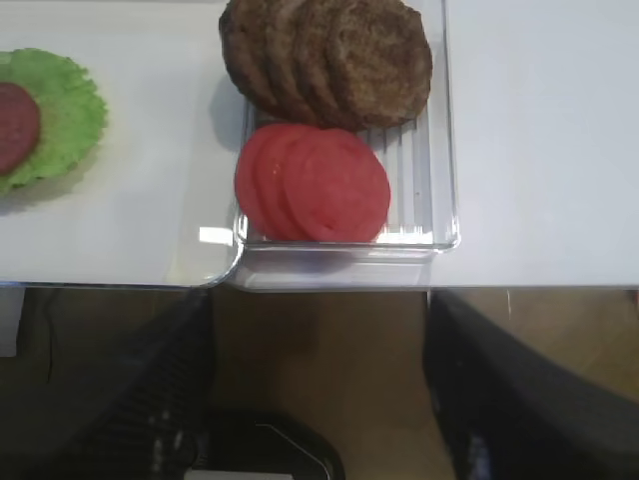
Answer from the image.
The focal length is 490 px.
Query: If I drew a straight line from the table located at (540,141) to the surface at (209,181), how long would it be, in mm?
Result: 237 mm
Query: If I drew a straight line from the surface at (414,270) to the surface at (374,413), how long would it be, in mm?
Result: 812 mm
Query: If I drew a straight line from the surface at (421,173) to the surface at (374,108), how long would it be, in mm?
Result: 60 mm
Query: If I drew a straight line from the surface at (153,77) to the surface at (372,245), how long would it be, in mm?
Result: 214 mm
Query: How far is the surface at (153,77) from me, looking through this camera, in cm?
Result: 37.5 cm
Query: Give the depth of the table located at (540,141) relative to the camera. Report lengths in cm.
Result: 34.9 cm
